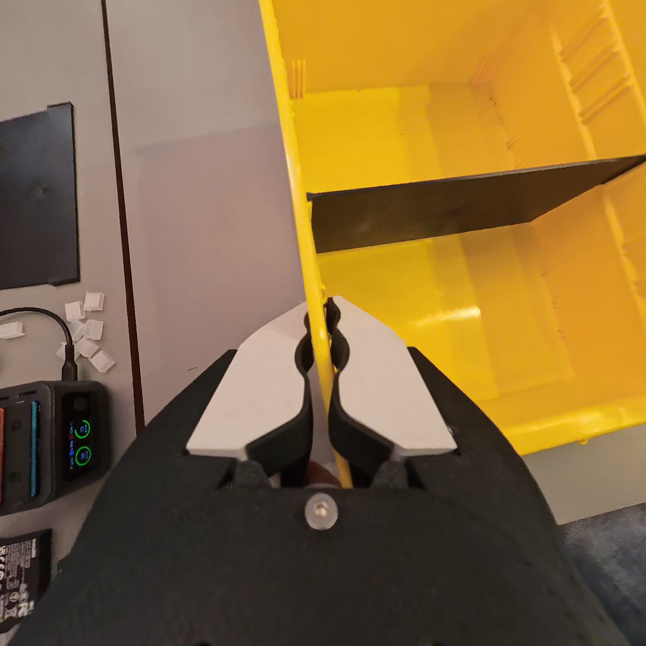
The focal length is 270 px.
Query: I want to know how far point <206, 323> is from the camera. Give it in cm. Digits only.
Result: 22.2
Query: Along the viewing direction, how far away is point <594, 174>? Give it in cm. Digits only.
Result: 15.5
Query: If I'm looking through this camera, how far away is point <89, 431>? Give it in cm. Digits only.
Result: 19.7
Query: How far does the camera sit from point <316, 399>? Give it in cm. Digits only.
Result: 20.8
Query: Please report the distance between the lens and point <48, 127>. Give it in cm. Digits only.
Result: 27.3
